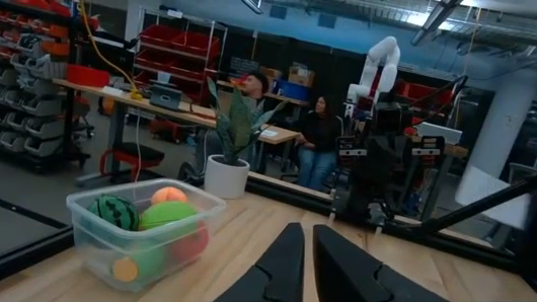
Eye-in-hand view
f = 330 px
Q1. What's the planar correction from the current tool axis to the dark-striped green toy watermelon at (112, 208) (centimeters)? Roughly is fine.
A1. 20 cm to the left; 9 cm down.

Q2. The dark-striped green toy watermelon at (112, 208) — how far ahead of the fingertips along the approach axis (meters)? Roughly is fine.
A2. 0.24 m.

